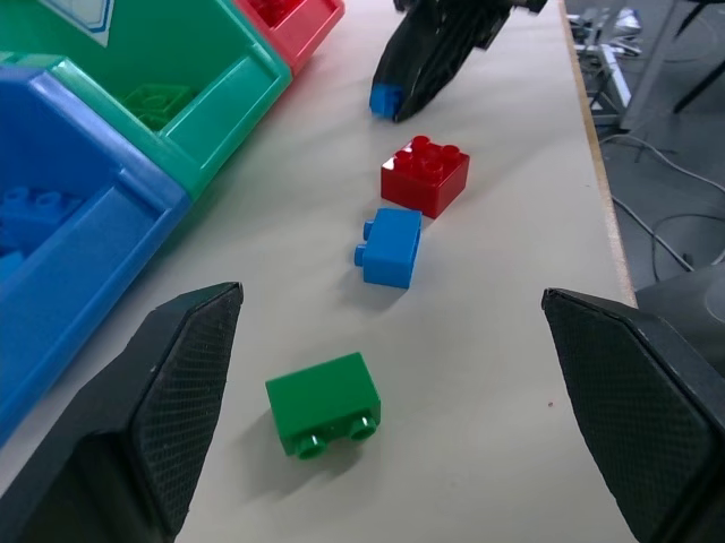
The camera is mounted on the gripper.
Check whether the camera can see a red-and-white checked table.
No.
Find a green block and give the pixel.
(x=324, y=404)
